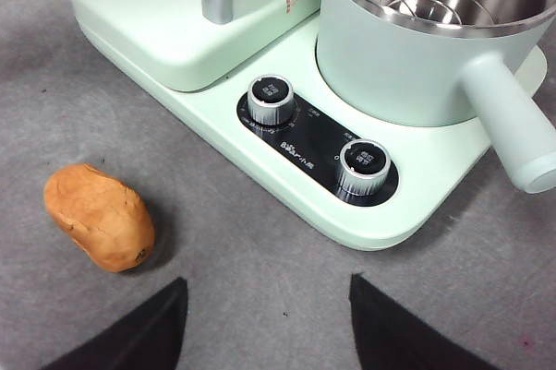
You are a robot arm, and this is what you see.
To point right at the steamer at 407,53, I need to shift 0.085 m to the right and 0.058 m up.
The left/right displacement of the potato at 100,215 relative to the tool tip is 0.112 m to the left.
